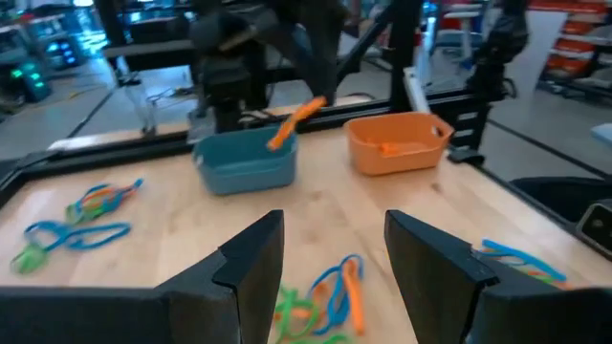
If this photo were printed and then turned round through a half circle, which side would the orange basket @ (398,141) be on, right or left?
Left.
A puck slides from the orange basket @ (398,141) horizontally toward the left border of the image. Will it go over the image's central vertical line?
Yes.
